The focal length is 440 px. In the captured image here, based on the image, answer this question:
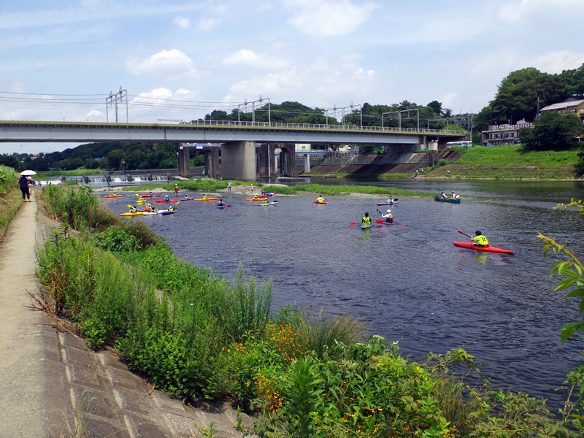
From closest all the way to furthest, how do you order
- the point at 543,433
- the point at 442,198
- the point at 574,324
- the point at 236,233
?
1. the point at 574,324
2. the point at 543,433
3. the point at 236,233
4. the point at 442,198

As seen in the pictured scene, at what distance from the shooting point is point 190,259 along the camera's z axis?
2012cm

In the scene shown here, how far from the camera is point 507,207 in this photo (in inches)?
1580

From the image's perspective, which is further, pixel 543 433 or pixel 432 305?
pixel 432 305

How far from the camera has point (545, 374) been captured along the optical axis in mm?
9936

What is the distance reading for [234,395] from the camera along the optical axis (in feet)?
22.7

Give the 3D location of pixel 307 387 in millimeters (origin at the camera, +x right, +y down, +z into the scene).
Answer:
(166, 1793, 4668)

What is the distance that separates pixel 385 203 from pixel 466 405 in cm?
3839

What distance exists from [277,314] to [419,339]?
379 centimetres

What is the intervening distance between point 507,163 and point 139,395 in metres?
85.6

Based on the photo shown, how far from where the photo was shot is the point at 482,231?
28.9 m

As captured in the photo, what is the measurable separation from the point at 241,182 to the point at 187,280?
60286 millimetres

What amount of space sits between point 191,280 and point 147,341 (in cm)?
547

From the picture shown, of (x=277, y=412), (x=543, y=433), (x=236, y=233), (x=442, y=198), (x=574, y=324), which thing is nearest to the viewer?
(x=574, y=324)

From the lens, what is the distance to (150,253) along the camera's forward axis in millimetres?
15331

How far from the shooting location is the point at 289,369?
6.47 metres

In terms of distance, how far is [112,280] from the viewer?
7.85 metres

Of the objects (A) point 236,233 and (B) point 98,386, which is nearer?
(B) point 98,386

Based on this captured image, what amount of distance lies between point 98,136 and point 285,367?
61981mm

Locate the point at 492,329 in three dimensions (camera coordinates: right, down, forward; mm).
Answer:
(5666, 3131, 12498)

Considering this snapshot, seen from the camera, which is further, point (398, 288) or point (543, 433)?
point (398, 288)

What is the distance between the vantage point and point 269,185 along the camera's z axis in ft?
228

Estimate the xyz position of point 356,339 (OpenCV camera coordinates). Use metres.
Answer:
(1.33, 2.50, 9.08)
